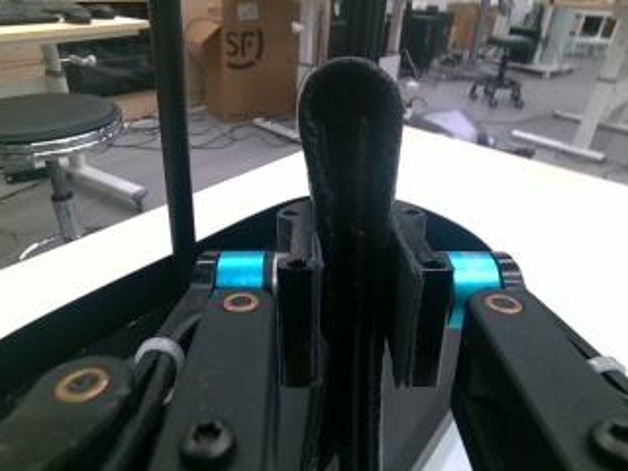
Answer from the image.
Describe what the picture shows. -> A black robot gripper with bright blue parts holds an upright black object with a rounded top, with a white table, a stool and a cardboard box behind it.
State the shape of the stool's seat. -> The stool's seat is round.
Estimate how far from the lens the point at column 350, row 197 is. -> 8.7 centimetres.
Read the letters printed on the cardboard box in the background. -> SF
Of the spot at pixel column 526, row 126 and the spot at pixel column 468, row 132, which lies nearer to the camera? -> The spot at pixel column 468, row 132.
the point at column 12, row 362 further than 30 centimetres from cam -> No.
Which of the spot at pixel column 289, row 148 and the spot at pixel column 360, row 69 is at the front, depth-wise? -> The spot at pixel column 360, row 69.
